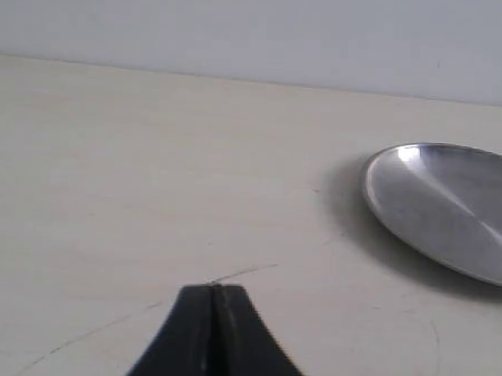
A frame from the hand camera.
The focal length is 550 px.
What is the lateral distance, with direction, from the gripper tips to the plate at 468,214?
right 21.8 cm
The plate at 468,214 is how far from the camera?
47.5 cm
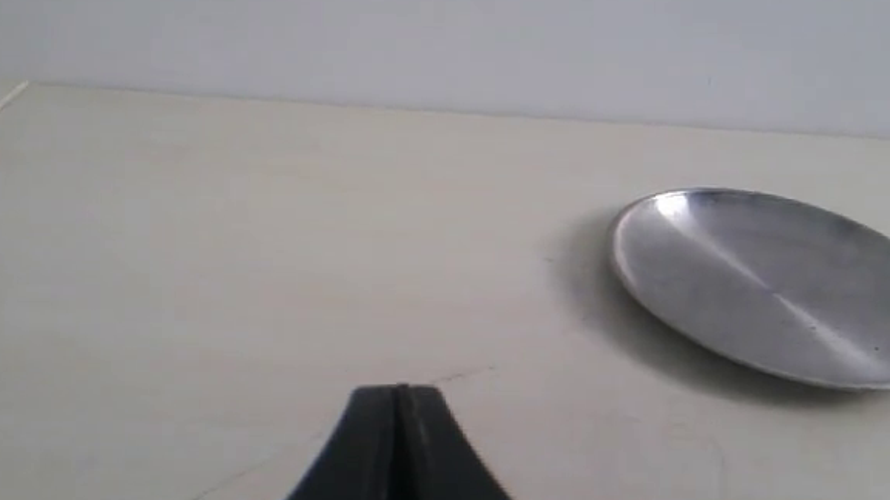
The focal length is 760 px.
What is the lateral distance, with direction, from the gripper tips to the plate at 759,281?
right 22.5 cm
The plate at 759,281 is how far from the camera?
47.5 cm
